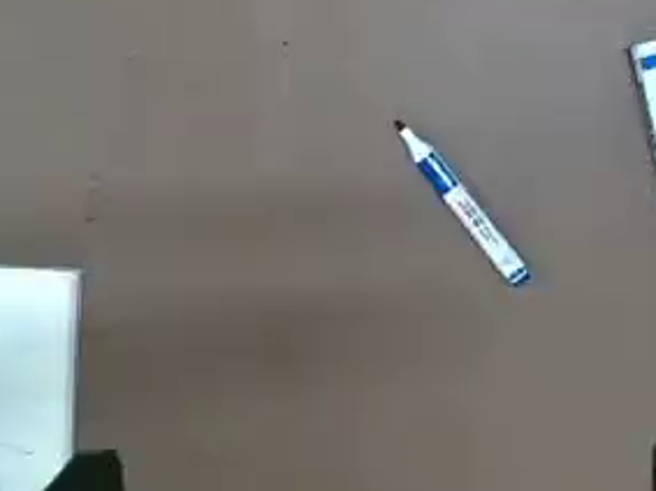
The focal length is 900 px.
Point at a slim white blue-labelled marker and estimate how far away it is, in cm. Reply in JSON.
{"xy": [439, 174], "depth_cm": 59.3}
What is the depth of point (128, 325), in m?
0.60
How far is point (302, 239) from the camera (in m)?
0.60
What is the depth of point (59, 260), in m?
0.59
